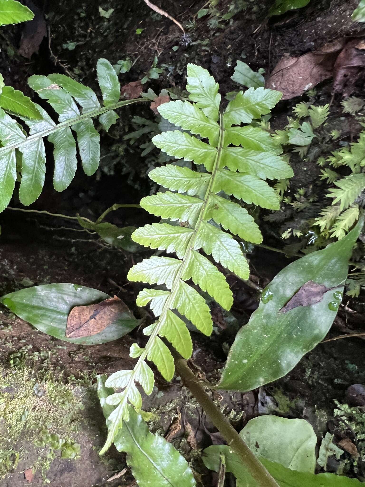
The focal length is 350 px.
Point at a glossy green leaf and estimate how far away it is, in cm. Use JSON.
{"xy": [282, 441], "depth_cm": 22.0}
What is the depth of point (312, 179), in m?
0.22
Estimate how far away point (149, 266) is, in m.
0.18
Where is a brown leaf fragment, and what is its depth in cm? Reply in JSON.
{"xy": [94, 317], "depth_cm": 24.8}
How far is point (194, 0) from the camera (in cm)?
24.1
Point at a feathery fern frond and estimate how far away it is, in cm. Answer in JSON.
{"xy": [197, 222], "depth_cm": 19.2}
